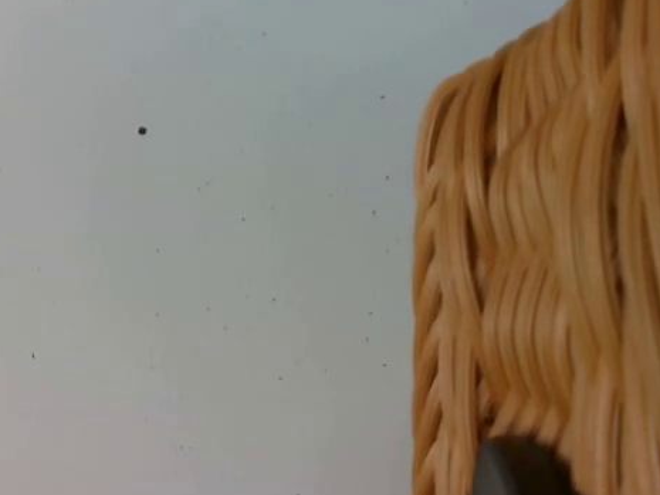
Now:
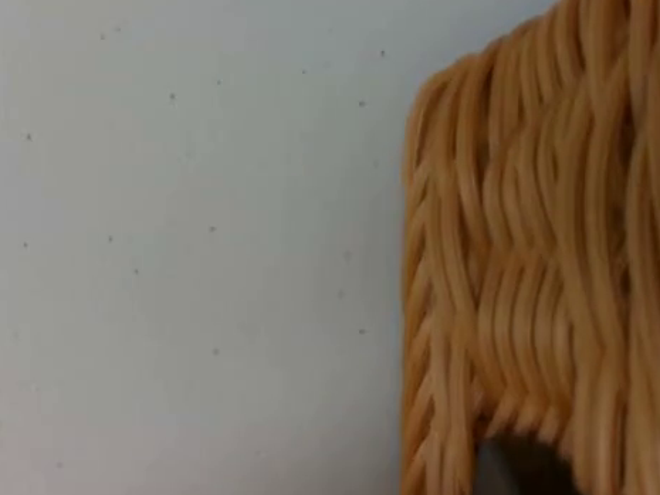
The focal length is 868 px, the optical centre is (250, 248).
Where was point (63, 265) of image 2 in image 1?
[180, 326]
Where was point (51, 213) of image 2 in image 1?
[172, 296]
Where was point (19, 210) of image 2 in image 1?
[153, 295]
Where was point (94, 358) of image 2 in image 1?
[200, 381]
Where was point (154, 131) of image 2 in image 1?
[231, 243]
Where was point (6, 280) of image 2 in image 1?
[147, 336]
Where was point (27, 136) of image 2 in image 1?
[156, 252]
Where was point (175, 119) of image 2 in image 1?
[244, 235]
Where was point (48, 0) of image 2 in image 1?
[166, 174]
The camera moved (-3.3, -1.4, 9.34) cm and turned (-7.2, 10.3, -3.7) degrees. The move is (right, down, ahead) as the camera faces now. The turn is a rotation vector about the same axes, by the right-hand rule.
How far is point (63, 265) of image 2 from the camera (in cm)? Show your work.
Same point in image 1: (180, 326)
Lens distortion: small
Corrected for the turn = (180, 326) rotated by (7.2, -10.3, 3.7) degrees = (18, 207)
Parallax in y = 207 − 265 = -58 px
Pixels from centre = 207 − 248 = -41 px
Depth = (focal length × move down − pixels from centre × move ahead) ÷ parallax = (868 × (-1.4) − (-41) × 9.34) ÷ (-58) = (-1215.2 − (-382.94)) ÷ (-58) = -832.26 ÷ (-58) = 14.3 cm
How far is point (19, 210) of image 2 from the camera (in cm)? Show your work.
Same point in image 1: (153, 295)
Lens distortion: small
Corrected for the turn = (153, 295) rotated by (7.2, -10.3, 3.7) degrees = (-10, 173)
Parallax in y = 173 − 210 = -37 px
Pixels from centre = 173 − 248 = -75 px
Depth = (focal length × move down − pixels from centre × move ahead) ÷ parallax = (868 × (-1.4) − (-75) × 9.34) ÷ (-37) = (-1215.2 − (-700.5)) ÷ (-37) = -514.7 ÷ (-37) = 13.9 cm
